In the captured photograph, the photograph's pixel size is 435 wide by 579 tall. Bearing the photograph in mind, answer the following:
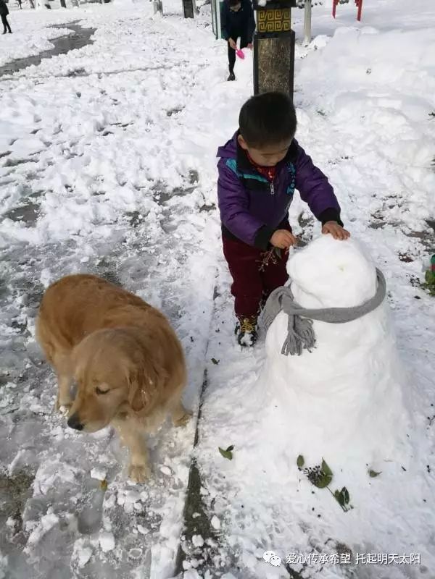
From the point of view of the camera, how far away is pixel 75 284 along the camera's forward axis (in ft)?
8.58

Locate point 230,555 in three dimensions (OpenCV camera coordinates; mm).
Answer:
(66, 1321, 2031)

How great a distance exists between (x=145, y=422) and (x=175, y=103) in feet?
24.7

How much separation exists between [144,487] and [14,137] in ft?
22.5

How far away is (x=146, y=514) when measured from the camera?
2.23m

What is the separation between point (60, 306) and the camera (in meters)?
2.56

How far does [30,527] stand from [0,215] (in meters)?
3.87

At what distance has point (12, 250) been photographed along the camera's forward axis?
4.41m

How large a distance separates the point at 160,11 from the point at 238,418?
2696 centimetres

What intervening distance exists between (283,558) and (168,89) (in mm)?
9278

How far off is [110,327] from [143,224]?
2.68 meters

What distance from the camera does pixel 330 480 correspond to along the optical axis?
2154 mm

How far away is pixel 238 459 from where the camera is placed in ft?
7.72

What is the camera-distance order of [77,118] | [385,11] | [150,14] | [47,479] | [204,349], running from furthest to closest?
[150,14] > [385,11] > [77,118] > [204,349] > [47,479]

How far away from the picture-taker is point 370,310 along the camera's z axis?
190cm

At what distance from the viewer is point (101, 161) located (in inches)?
230

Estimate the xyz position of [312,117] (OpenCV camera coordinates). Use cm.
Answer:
(150, -270, 643)

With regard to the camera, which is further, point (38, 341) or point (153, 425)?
point (38, 341)

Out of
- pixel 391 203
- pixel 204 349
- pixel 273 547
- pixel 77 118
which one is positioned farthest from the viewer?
pixel 77 118

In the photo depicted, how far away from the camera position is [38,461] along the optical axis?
254 centimetres

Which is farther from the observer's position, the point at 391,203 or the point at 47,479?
the point at 391,203

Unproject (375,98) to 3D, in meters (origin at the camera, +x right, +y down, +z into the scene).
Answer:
(2.47, -2.99, 6.38)

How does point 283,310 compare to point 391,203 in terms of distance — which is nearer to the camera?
point 283,310
